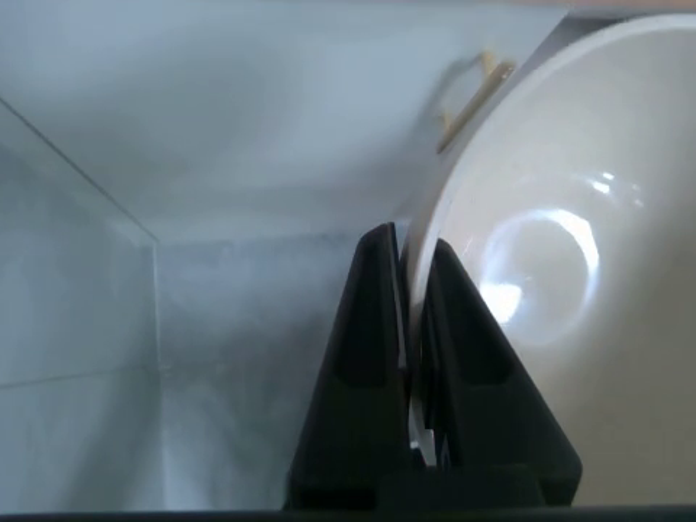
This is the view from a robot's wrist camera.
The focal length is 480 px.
Point (119,326): less than 49 cm from camera? Reply YES or NO.
NO.
Point (239,306): less than 40 cm from camera? Reply YES or NO.
NO.
Point (151,253): less than 160 cm from camera? Reply YES or NO.
YES.
Point (109,383): less than 100 cm from camera? Reply YES or NO.
YES.
Point (387,170): less than 98 cm from camera? Reply YES or NO.
YES.
Point (312,319): less than 50 cm from camera? Reply YES or NO.
NO.
Point (373,192) — depth (cm)? Round it.
64 cm.
